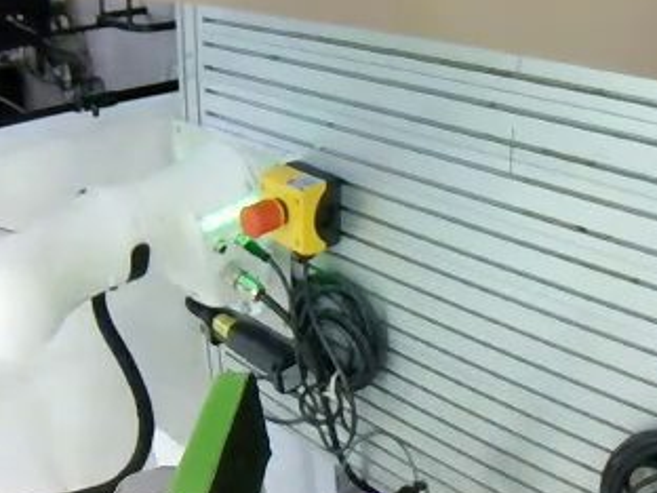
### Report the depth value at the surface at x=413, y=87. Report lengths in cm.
70.6 centimeters

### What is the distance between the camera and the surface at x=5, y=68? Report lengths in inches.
130.0 inches

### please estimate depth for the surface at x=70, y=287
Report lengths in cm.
77.9 centimeters

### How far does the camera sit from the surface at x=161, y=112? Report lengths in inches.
48.4 inches

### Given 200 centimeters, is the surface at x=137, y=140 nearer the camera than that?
yes

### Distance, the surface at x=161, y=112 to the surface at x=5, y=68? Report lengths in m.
2.490 meters

